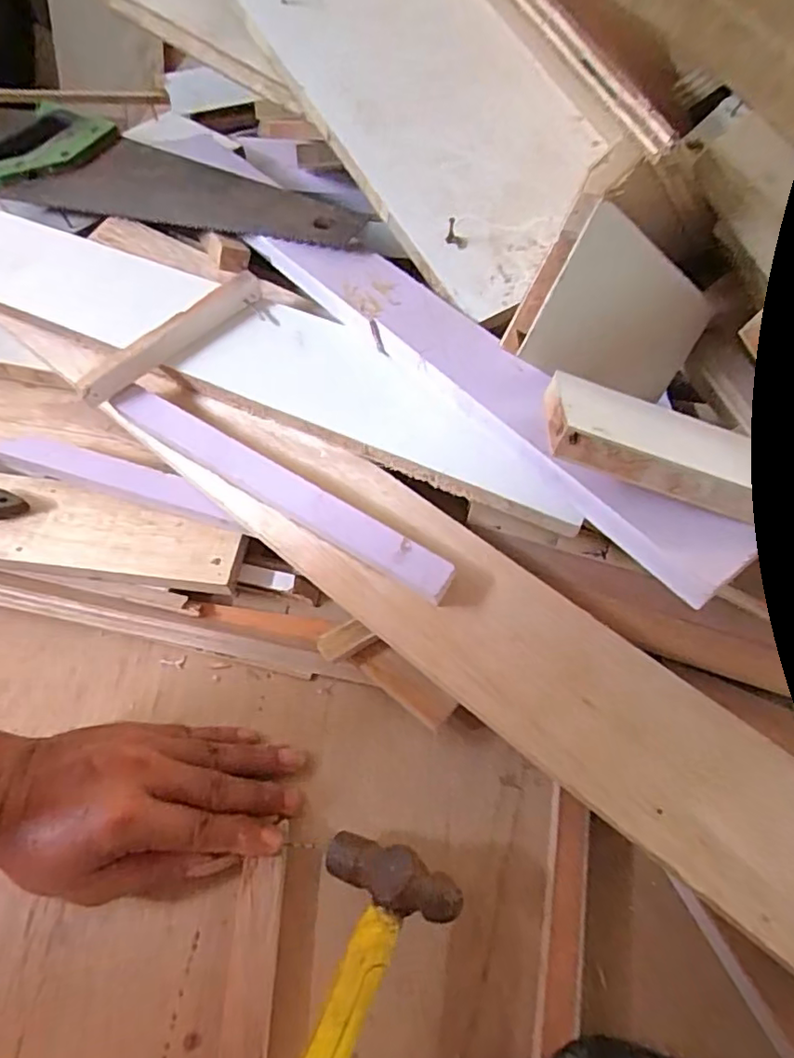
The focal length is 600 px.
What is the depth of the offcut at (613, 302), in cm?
36.2
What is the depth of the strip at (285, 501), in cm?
37.3
